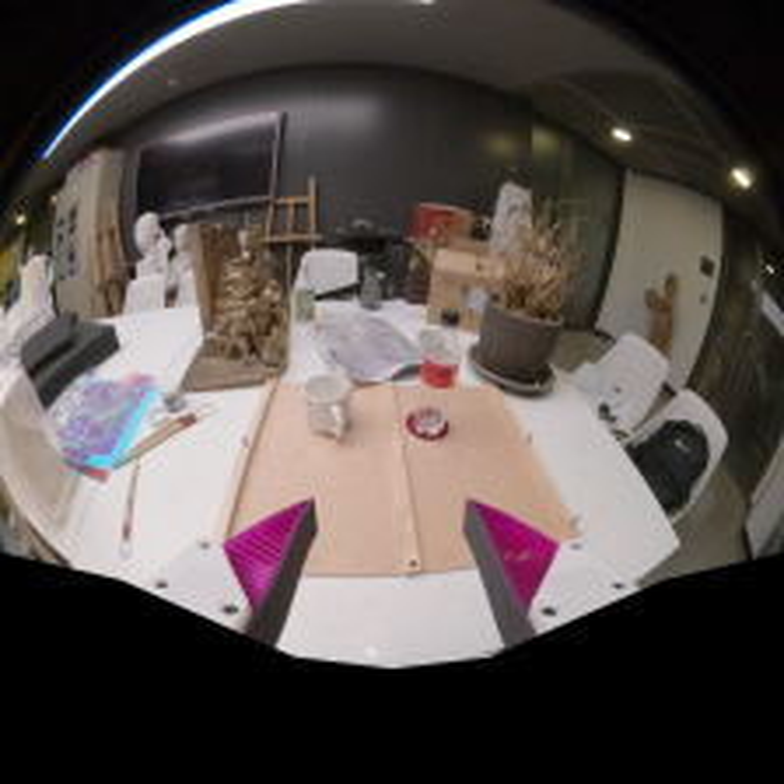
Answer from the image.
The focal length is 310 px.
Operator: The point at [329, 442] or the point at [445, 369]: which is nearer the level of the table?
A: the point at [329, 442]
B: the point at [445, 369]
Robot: A
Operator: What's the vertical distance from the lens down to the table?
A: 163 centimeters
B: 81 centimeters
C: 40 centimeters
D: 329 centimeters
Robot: C
